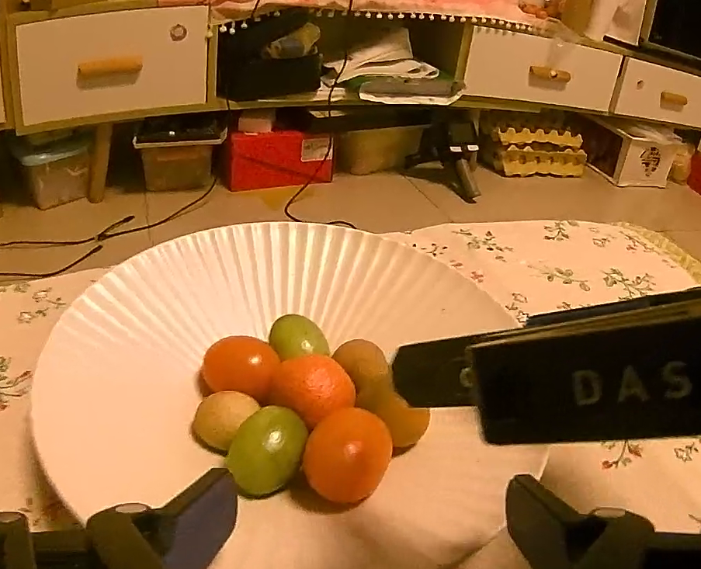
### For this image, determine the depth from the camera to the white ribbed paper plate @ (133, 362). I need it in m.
0.241 m

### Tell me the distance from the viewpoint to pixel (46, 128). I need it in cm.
96.2 cm

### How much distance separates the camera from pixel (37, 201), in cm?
105.8 cm

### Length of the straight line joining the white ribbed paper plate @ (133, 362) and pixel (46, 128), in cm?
92.9 cm

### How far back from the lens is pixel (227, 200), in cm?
115.1 cm

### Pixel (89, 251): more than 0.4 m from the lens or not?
yes

